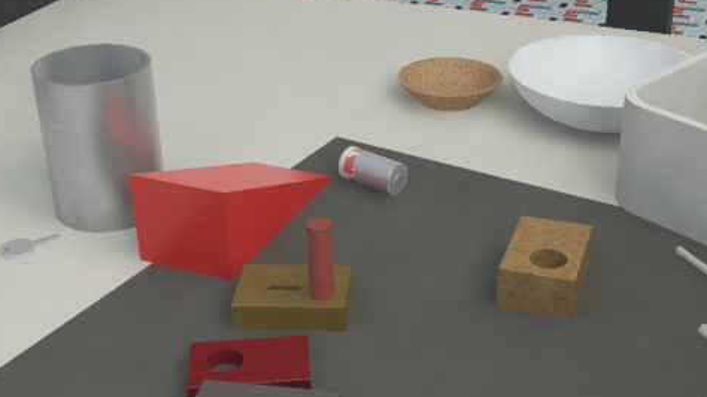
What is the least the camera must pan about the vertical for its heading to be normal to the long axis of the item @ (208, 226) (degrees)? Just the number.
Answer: 66
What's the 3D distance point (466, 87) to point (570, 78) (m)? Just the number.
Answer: 0.098
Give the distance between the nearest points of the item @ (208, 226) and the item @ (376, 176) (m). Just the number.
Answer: 0.009
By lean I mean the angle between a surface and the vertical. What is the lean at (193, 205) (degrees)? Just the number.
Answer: 0
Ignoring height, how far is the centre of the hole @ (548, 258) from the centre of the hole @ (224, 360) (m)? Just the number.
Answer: 0.215
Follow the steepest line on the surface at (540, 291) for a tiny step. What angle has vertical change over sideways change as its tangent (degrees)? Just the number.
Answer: 90
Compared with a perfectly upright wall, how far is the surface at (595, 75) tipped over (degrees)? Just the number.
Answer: 55
